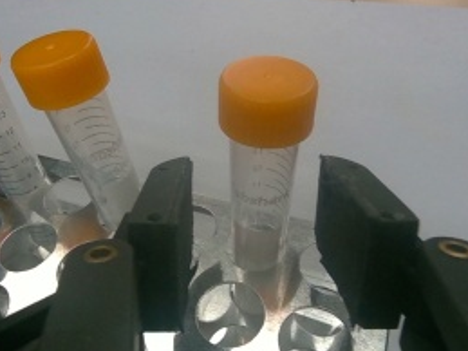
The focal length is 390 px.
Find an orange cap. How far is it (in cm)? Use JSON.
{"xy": [58, 66], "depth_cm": 8.8}
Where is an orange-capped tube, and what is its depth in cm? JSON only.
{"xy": [268, 84], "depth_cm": 8.2}
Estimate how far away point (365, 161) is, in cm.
24.0
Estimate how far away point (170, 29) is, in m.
0.37
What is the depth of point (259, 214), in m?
0.10
